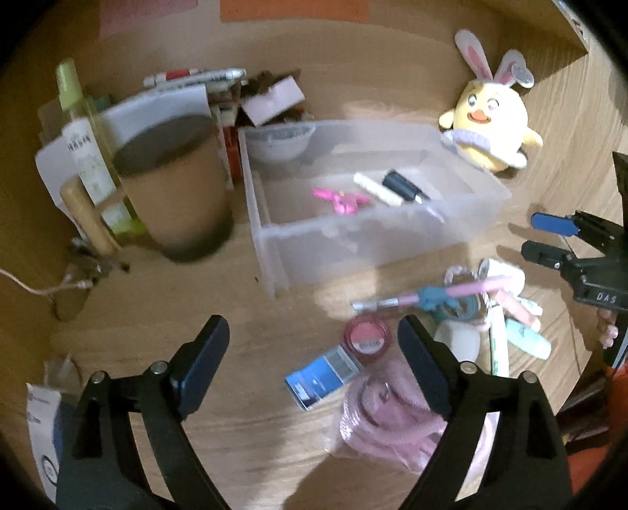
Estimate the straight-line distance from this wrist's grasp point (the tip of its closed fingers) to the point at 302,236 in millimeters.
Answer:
48

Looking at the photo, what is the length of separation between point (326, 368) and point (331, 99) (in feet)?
1.21

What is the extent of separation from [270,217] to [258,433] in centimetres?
20.2

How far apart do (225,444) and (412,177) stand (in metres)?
0.37

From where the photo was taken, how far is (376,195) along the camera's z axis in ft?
0.90

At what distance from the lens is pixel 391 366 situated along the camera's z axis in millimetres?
139

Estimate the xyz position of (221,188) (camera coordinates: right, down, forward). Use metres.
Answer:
(-0.082, -0.058, 0.198)

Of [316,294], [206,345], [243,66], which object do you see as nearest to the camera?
[206,345]

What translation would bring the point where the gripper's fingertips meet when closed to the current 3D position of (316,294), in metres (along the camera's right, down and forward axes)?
(0.003, -0.002, 0.067)

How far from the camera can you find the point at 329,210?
0.26 m

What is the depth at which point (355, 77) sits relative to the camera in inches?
11.89

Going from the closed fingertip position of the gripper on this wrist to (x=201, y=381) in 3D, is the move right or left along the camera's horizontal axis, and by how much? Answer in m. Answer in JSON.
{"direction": "left", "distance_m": 0.040}

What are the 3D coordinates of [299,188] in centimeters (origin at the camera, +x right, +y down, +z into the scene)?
(-1.7, -7.8, 28.2)

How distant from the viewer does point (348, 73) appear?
0.30 meters

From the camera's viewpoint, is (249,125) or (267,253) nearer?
(267,253)

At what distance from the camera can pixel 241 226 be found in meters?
0.24

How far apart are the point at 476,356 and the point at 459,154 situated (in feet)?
0.78

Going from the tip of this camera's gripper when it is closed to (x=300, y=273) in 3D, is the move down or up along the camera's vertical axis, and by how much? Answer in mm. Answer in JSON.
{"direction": "up", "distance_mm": 20}

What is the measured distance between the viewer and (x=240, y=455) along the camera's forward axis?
0.374ft

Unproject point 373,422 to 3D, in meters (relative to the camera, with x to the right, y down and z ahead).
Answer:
(0.035, 0.099, 0.113)

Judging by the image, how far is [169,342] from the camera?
0.16 metres

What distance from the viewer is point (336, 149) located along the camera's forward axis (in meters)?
0.28

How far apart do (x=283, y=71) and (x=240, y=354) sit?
0.35 meters

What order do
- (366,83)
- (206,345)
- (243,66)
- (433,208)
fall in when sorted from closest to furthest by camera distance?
(206,345) < (433,208) < (243,66) < (366,83)

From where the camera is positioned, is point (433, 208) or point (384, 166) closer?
point (433, 208)

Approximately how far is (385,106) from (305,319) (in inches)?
14.92
